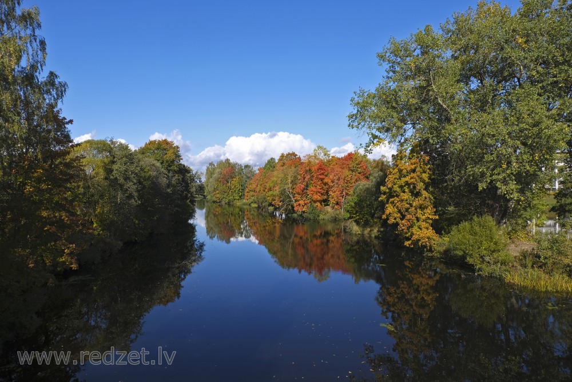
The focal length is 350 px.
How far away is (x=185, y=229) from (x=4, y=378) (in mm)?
42273

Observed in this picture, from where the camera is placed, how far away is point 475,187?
27750mm

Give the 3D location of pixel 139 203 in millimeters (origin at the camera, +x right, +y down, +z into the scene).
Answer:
(-15777, 1297, 37531)

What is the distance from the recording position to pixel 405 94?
87.5 ft

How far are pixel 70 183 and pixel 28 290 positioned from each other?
24.2 feet

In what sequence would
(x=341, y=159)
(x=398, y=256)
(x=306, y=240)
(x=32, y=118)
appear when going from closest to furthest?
1. (x=32, y=118)
2. (x=398, y=256)
3. (x=306, y=240)
4. (x=341, y=159)

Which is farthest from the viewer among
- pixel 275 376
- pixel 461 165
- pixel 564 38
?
pixel 461 165

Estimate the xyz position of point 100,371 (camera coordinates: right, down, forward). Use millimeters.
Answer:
(-6828, 6648, 12828)

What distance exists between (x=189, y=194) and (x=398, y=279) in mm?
57364

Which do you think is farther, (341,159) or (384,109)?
(341,159)

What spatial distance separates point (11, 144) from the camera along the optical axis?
15266mm

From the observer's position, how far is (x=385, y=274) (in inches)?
1048

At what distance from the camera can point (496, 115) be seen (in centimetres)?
2202

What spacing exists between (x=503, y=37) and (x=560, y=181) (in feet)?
35.9

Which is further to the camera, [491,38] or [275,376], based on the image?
[491,38]

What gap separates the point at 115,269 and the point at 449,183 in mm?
28213

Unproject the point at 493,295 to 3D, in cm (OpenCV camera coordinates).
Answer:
(1210, 609, 2023)

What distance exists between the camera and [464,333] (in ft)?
51.1

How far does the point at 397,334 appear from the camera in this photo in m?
15.8

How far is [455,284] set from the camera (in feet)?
74.8

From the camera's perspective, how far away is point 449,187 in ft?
96.8

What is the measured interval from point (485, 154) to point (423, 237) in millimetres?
9999

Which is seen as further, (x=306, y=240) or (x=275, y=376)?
(x=306, y=240)
